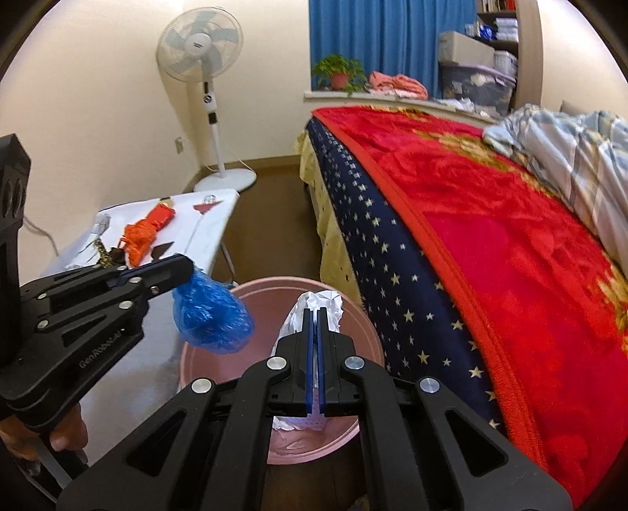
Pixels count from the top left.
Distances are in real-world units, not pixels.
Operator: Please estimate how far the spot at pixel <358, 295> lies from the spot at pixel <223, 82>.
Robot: 148.0 cm
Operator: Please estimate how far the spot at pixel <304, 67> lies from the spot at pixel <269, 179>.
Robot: 76.3 cm
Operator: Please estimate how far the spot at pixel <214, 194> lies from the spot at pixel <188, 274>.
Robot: 45.8 cm
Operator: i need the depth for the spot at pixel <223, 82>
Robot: 109.7 cm
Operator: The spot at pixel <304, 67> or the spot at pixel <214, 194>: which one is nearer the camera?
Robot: The spot at pixel <214, 194>
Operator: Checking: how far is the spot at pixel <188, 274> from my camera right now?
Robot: 14.8 cm
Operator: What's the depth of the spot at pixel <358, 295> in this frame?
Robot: 32.9 cm
